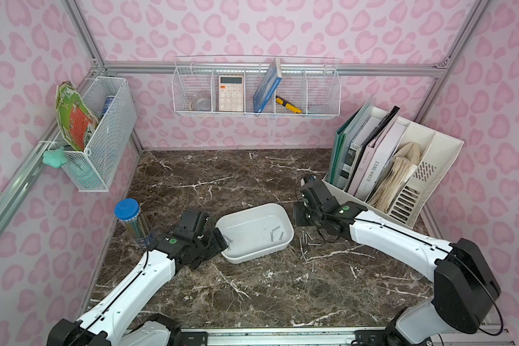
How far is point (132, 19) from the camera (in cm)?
86.3
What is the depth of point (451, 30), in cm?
89.1
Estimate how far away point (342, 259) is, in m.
0.91
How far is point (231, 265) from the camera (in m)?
0.90
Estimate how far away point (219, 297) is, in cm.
83.6
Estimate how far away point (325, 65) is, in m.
0.97
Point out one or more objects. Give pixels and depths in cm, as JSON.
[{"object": "white plastic storage box", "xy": [253, 232], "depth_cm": 97.4}, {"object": "green red snack bag", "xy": [76, 119], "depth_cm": 76.8}, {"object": "black binder", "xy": [393, 112], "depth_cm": 89.9}, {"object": "clear tape roll", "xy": [198, 103], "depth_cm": 95.7}, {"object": "white calculator", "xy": [231, 87], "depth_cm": 96.7}, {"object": "yellow utility knife", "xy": [290, 106], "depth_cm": 99.2}]
